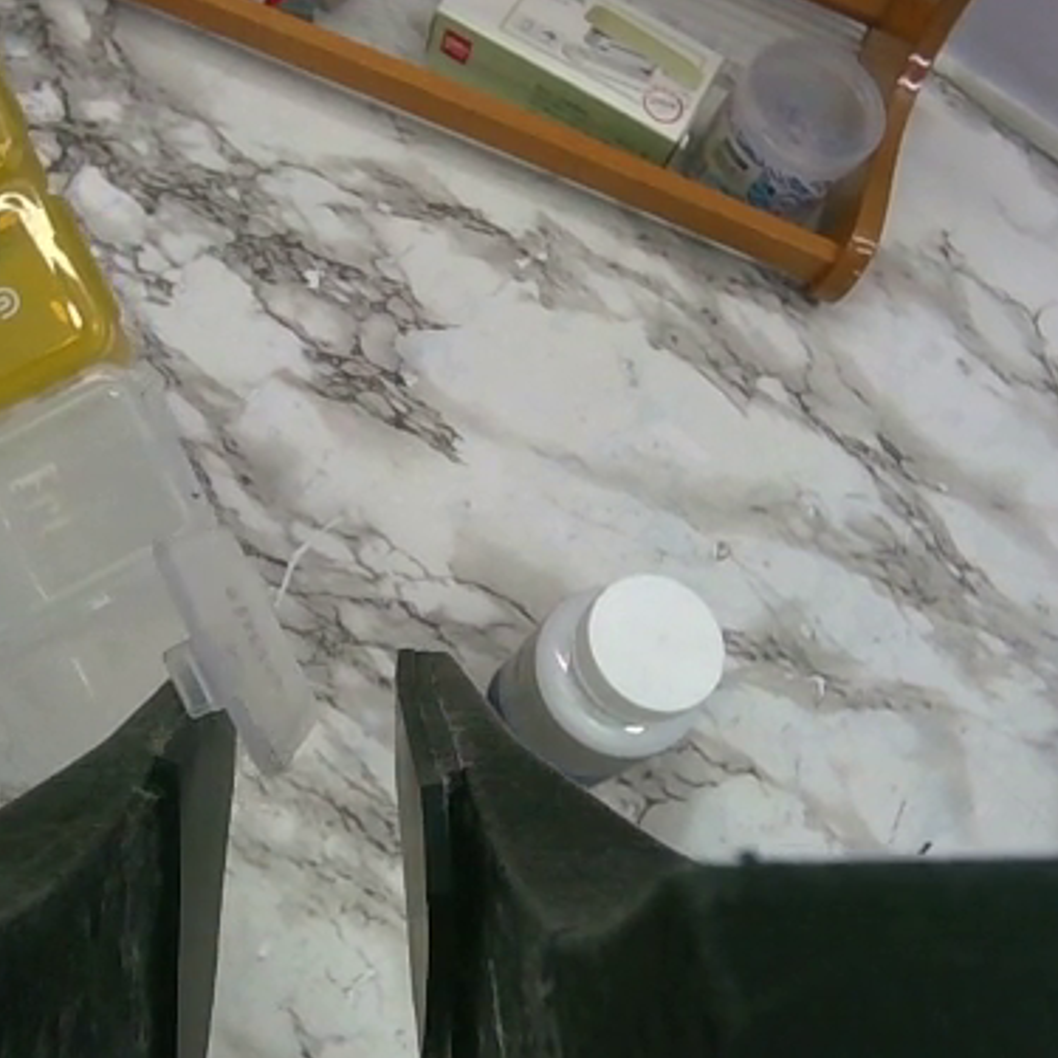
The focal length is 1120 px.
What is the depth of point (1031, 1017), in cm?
3.2
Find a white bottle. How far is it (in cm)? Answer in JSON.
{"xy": [622, 667], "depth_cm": 28.8}
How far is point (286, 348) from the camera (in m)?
0.412
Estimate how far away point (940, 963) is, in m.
0.033
